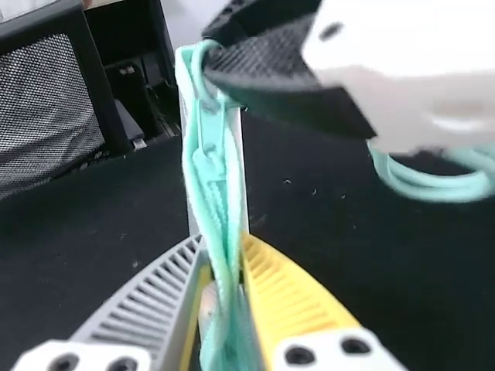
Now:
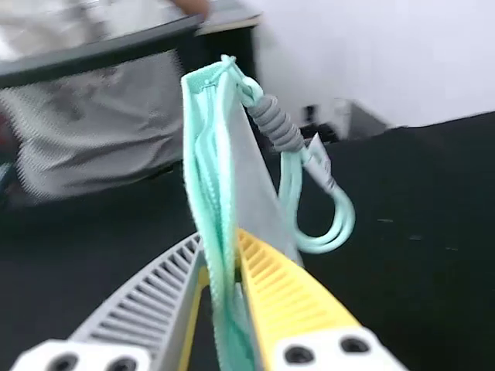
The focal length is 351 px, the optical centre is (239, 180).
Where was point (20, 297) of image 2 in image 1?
out of view
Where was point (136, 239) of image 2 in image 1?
[27, 244]
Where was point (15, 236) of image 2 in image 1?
out of view
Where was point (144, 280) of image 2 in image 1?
on the gripper
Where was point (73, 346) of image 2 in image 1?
on the gripper
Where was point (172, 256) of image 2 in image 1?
on the gripper
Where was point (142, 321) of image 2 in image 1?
on the gripper
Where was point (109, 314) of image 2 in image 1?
on the gripper
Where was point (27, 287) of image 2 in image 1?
out of view
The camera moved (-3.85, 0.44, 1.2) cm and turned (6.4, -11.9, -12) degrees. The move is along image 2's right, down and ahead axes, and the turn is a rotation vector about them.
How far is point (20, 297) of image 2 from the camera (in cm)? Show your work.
Match in image 1: out of view, so can't triangulate
Depth ≈ 32.1 cm
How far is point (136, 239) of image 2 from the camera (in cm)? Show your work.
Match in image 1: (27, 244)
Lens distortion: small
Corrected for the turn = (27, 244) rotated by (-6.4, 11.9, 12) degrees = (102, 242)
Shift in x = 102 − 136 = -34 px
Pixels from centre = 102 − 239 = -137 px
Depth = (focal length × move right − pixels from centre × move ahead) / shift = (351 × (-3.85) − (-137) × 1.2) / (-34) = (-1351.35 − (-164.4)) / (-34) = -1186.95 / (-34) = 34.9 cm
